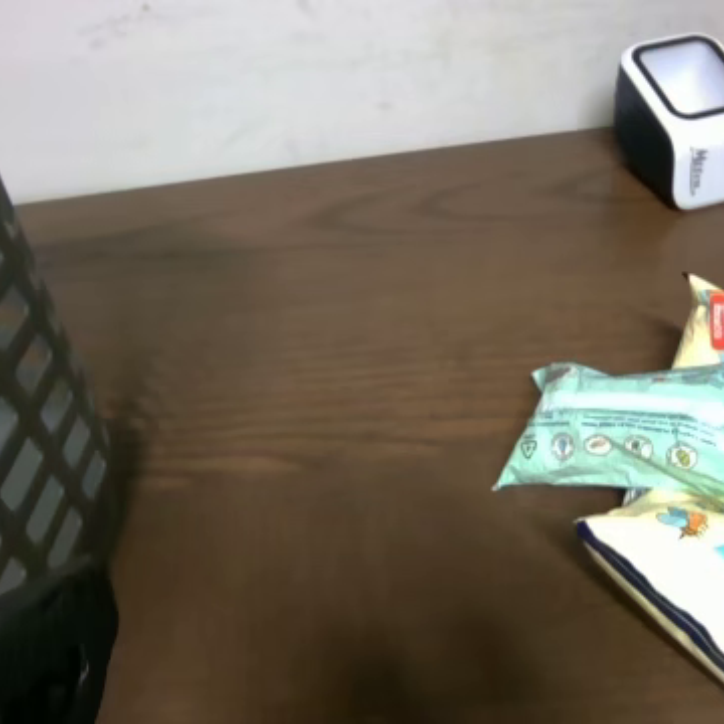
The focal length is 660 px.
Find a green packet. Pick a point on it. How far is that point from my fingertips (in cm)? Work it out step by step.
Where the fingertips would meet: pixel (414, 594), depth ≈ 9.5 cm
Green packet: pixel (660, 431), depth ≈ 28.5 cm
Forward = object depth − fingertip depth = 28.5 − 9.5 = 19.0 cm
Right of the fingertips ≈ 10.5 cm
Down from the fingertips ≈ -0.4 cm
Straight-line distance = √(forward² + right² + down²) = √(19.0² + 10.5² + (-0.4)²) = 21.7 cm
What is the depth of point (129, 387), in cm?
40.6
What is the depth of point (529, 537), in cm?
30.8
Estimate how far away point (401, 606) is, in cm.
28.9
